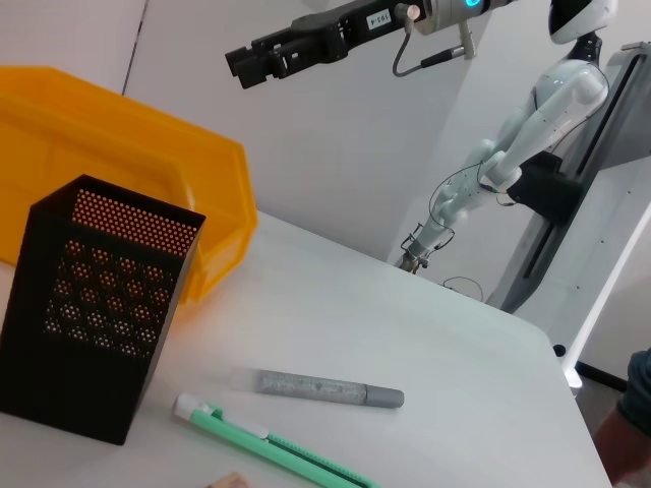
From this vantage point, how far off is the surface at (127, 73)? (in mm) 800 mm
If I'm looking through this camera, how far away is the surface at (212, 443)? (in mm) 343 mm
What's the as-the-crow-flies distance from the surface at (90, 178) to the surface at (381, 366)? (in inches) 10.8 in
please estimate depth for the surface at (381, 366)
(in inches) 19.7 in
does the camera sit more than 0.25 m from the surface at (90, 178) yes
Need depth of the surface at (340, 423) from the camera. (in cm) 40.5 cm
